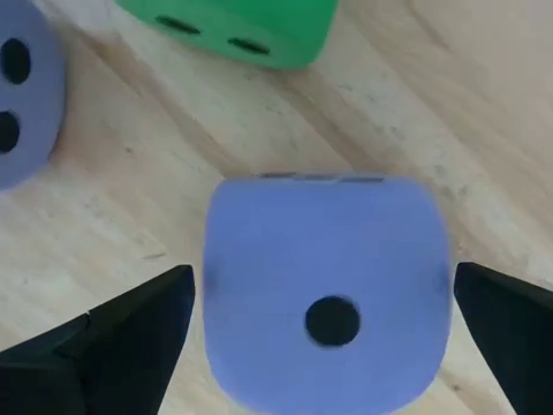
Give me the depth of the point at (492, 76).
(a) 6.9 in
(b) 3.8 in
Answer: a
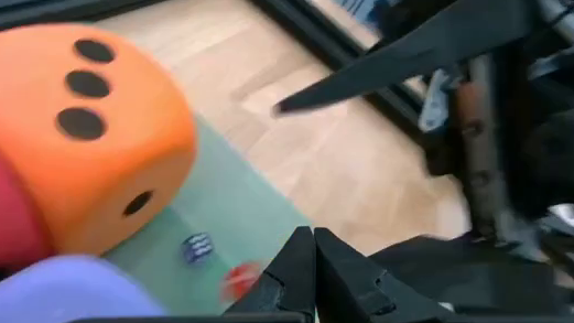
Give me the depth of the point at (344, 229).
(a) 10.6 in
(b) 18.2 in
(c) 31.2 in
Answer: a
